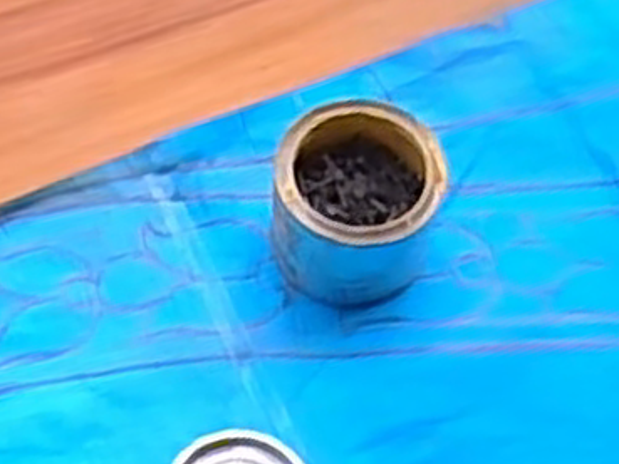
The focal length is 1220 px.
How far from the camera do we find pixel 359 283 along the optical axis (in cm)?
56.7

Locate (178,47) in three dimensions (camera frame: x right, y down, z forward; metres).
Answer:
(-0.068, -0.096, 0.640)

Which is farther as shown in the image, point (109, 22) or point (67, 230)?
point (109, 22)

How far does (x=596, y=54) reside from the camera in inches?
25.33

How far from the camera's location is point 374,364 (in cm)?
55.5

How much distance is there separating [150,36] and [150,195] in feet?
0.333

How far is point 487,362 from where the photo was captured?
0.556 meters

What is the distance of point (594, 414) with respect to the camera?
0.551 metres

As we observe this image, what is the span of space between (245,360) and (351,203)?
8.6 cm

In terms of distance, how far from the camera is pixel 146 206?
1.917 ft

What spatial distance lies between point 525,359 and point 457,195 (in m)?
0.088

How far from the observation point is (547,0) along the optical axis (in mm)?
661

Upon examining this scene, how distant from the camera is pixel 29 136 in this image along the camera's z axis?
0.606 m

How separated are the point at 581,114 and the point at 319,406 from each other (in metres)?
0.203

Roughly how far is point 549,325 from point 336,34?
0.190 meters

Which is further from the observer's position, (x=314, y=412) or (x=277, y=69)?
(x=277, y=69)

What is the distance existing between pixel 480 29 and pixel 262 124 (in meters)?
0.128

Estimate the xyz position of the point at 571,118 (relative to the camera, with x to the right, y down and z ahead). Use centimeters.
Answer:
(12.7, -5.5, 62.7)

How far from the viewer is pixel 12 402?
0.534 m

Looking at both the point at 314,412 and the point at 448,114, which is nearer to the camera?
the point at 314,412

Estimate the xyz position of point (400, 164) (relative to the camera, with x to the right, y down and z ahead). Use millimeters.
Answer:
(41, -31, 575)
